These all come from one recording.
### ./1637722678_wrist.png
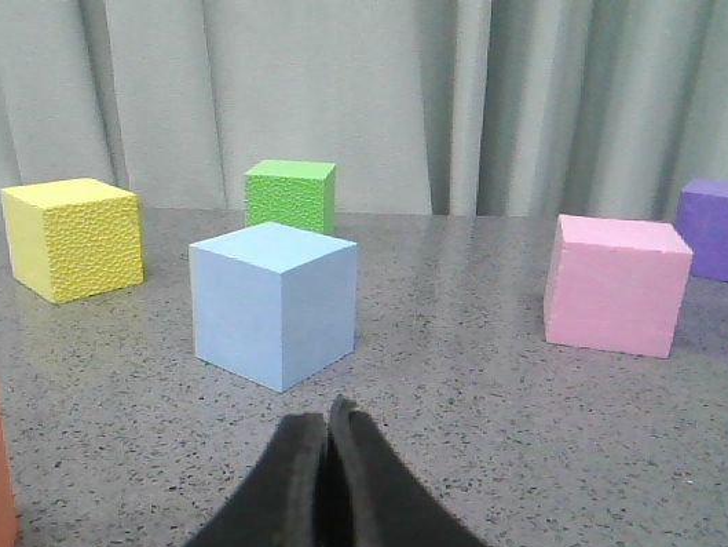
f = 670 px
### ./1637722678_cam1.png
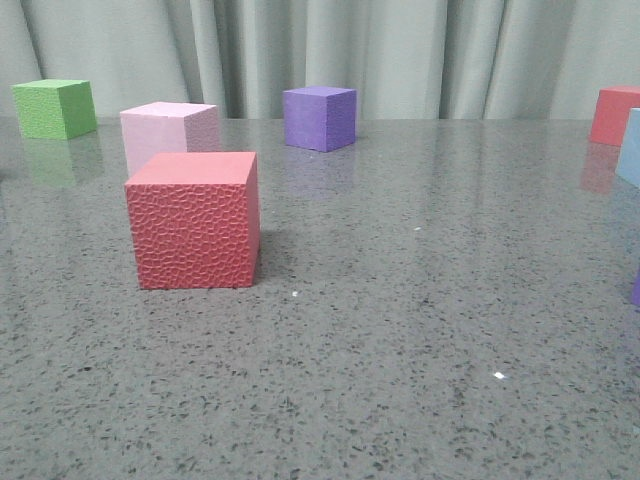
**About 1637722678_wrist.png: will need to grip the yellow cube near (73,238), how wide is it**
85 mm

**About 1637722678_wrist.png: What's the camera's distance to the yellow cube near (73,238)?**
405 mm

